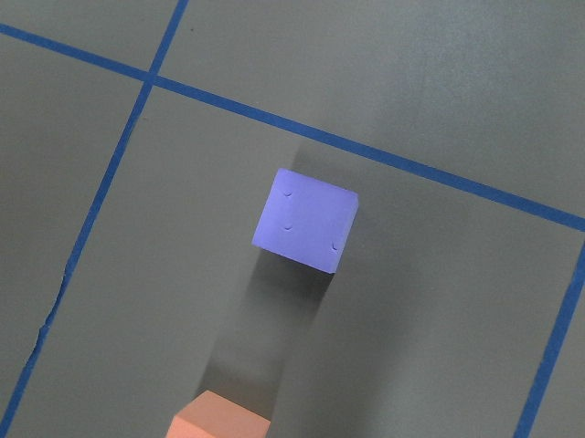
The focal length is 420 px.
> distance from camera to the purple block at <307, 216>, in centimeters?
~30.1 centimeters
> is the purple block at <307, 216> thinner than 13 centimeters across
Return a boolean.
true
